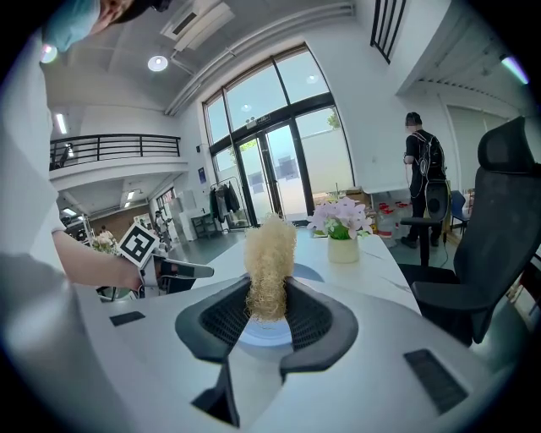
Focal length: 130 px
- Tell me how far it is between the surface at [168, 280] and the surface at [166, 187].
- 21.1 ft
- Compare the depth of the surface at [168, 280] and the surface at [265, 197]. Which is farther?
- The surface at [265, 197]
- Now find how far the surface at [177, 112] is from the surface at [177, 227].
- 14.4 ft
- From this vantage point, how far off is the surface at [166, 187]?
- 15.6 ft
- How far back from the lens is the surface at [229, 131]?
- 10.0 ft
